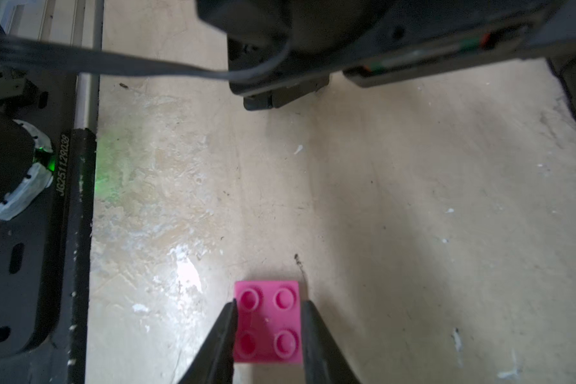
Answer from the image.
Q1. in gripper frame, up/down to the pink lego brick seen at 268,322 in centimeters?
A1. Down 0.3 cm

